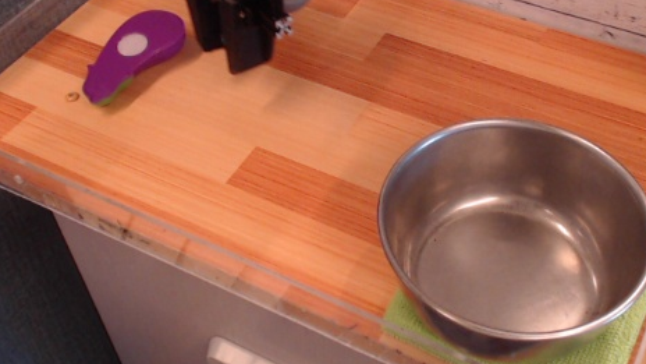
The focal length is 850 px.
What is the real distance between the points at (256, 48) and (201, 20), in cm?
3.7
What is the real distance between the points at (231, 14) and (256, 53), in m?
0.036
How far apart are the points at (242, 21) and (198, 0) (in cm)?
4.3
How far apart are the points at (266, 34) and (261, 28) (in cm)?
0.6
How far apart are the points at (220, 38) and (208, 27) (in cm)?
1.2
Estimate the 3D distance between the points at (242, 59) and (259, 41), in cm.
1.6
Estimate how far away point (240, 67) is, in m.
0.458
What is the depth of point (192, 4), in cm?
46.7
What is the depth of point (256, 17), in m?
0.436
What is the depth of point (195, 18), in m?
0.472
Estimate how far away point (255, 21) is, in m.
0.442
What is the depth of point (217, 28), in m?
0.483
